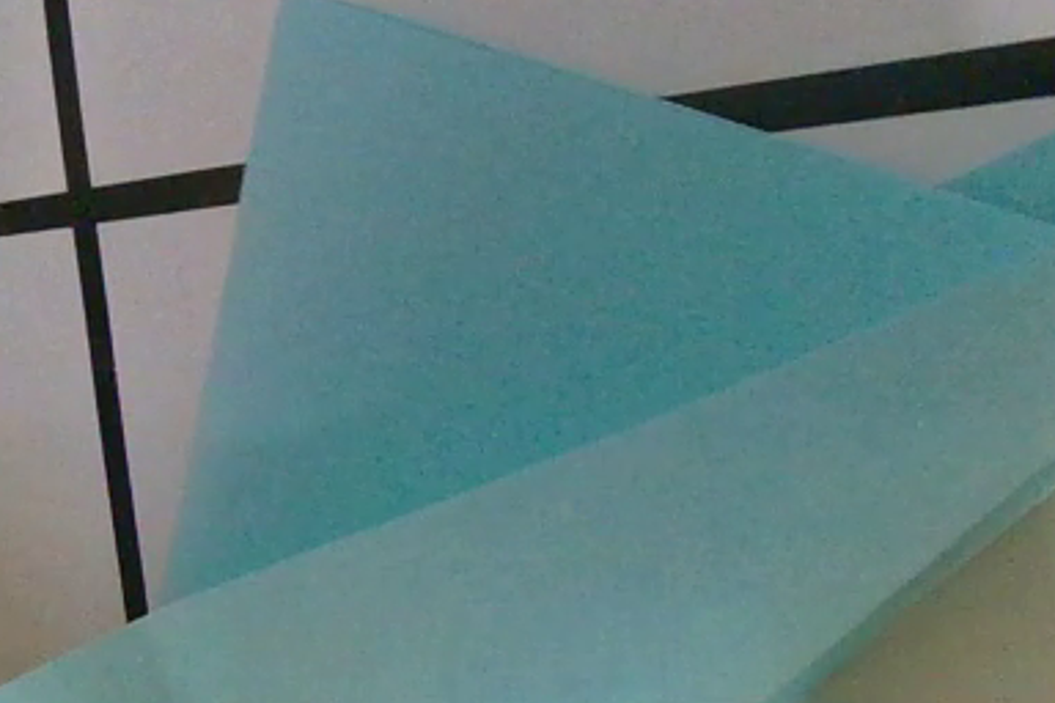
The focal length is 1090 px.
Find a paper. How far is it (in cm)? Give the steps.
Position in the image: (625, 391)
Endpoints: (283, 24), (809, 680)
Size in pixels = √((809 - 283)² + (680 - 24)²) = 841 px
Physical size ≈ 7.7 cm
Distance from the camera = focal length × physical size / size in pixels = 1090 × 7.7 / 841 = 10.0 cm
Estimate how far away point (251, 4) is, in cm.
10.7
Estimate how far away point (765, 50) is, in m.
0.084
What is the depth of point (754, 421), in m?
0.092
